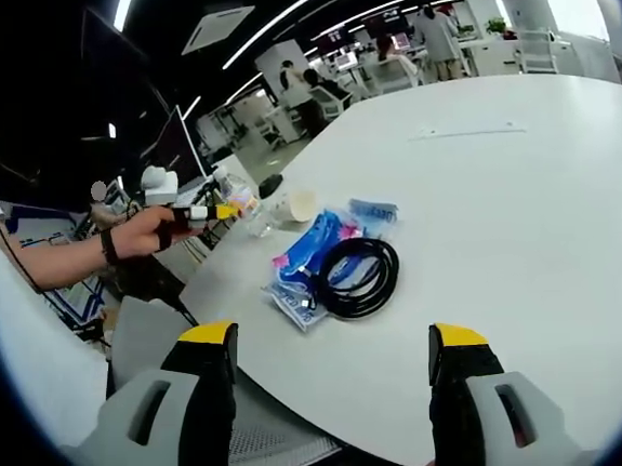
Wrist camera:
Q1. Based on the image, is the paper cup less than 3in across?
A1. Yes

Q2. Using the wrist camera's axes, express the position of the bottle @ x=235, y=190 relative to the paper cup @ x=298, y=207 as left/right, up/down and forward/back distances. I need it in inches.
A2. left: 5.0, up: 1.3, back: 0.5

